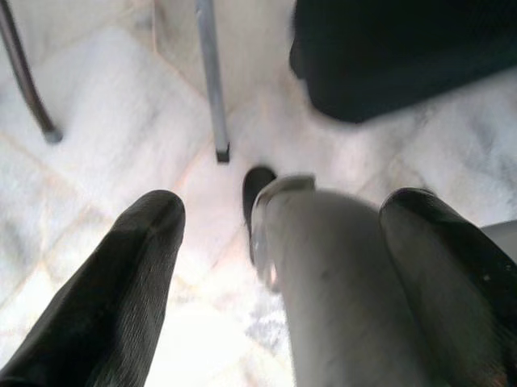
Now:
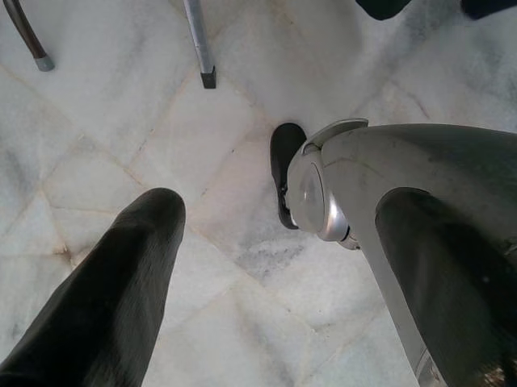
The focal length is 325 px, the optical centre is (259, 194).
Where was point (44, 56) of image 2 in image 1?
[53, 128]
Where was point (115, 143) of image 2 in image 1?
hidden
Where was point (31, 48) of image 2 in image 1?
[40, 121]
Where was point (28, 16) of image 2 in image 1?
[37, 87]
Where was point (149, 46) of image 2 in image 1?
[162, 120]
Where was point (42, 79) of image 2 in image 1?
[48, 150]
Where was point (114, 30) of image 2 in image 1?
[126, 103]
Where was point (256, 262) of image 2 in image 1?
[265, 332]
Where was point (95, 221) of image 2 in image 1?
hidden
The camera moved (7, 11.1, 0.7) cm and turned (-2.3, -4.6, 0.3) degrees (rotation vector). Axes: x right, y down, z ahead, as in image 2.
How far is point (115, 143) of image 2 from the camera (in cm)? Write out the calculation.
Match in image 1: hidden, so can't triangulate
Depth by eye ≈ 60.0 cm
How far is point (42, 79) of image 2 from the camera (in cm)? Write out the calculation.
Match in image 1: (48, 150)
Lens distortion: small
Corrected for the turn = (48, 150) rotated by (2.3, 4.6, -0.3) degrees = (82, 140)
Shift in y = 140 - 79 = 61 px
Pixels from centre = 140 - 194 = -54 px
Depth = (focal length * move down - pixels from centre * move ahead) / shift = (325 * 11.1 - (-54) * 0.7) / 61 = (3607.5 - (-37.8)) / 61 = 3645.3 / 61 = 59.8 cm
